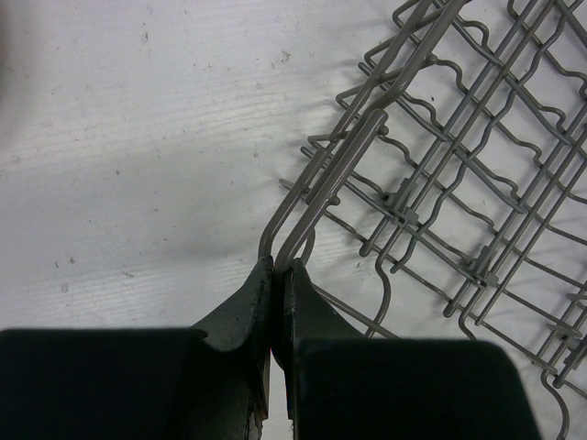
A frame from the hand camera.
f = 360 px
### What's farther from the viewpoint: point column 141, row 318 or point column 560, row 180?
Point column 560, row 180

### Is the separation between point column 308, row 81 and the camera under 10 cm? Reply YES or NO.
NO

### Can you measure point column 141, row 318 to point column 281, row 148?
13 cm

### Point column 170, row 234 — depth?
20 cm

